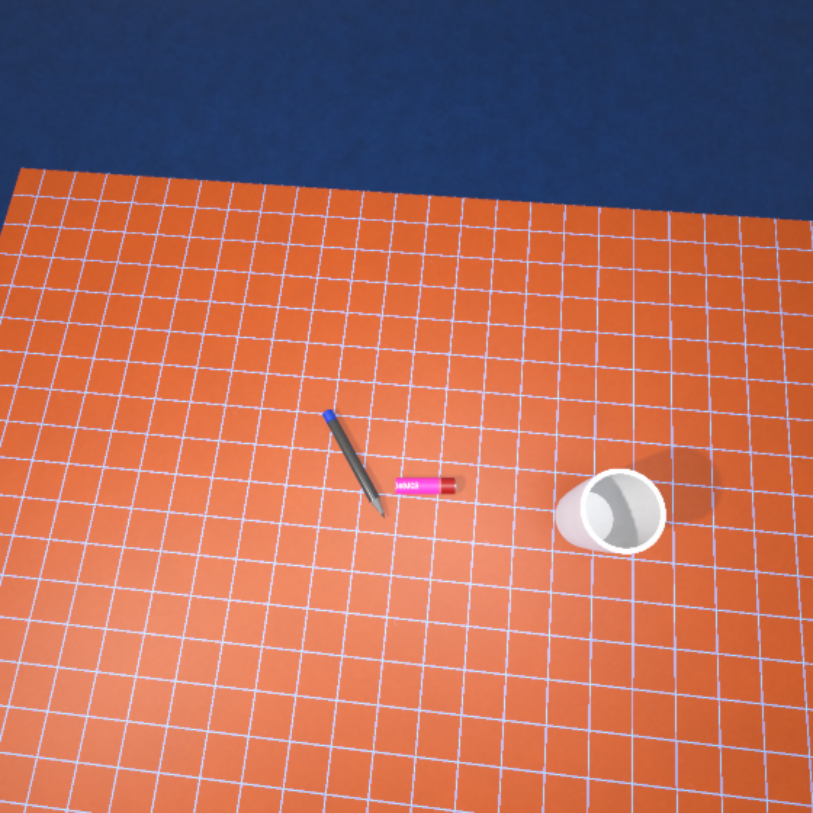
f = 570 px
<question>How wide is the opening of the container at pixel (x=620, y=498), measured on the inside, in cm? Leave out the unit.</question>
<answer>5.0</answer>
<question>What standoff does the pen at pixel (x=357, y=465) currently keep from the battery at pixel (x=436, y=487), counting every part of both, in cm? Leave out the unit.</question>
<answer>1.4</answer>
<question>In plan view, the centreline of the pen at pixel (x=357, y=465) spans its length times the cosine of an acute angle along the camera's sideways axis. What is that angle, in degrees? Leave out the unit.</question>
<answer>61</answer>
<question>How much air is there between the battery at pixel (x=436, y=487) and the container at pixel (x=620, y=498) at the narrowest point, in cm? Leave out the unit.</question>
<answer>8.5</answer>
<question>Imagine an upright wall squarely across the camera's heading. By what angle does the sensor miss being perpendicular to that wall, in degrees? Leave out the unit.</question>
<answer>14</answer>
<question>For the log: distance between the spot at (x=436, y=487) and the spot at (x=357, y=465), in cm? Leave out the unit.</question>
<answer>6.9</answer>
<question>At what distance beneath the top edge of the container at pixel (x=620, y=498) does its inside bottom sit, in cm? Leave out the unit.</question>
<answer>8.9</answer>
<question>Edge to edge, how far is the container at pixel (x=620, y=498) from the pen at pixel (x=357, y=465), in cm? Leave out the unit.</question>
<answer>14.2</answer>
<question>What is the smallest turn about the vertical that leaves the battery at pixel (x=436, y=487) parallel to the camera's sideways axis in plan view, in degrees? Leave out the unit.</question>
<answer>0</answer>
